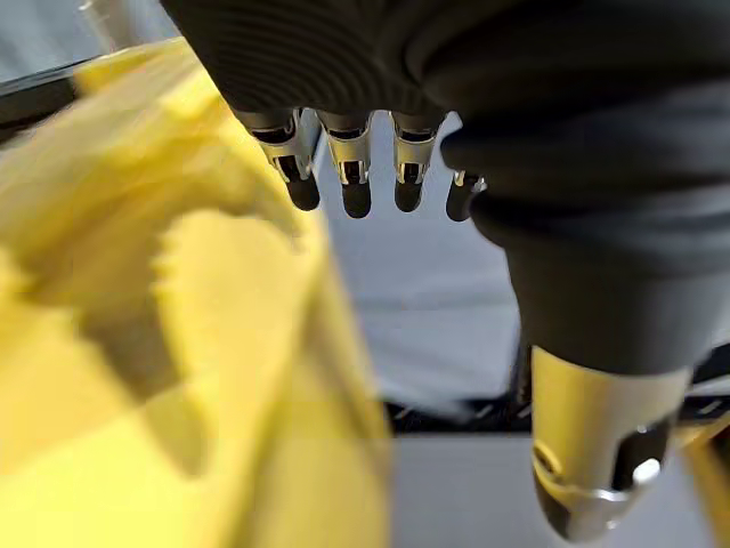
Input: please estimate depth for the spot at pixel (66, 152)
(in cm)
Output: Roughly 11.9 centimetres.
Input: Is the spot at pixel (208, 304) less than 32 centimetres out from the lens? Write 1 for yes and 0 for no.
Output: 1
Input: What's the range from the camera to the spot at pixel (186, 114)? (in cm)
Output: 14.6 centimetres from the camera.
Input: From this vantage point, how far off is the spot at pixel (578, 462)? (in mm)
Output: Looks like 69 millimetres.
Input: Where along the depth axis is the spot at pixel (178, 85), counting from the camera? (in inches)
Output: I'd say 6.1 inches.
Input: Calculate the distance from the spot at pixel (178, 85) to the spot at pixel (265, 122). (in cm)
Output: ~7.7 centimetres
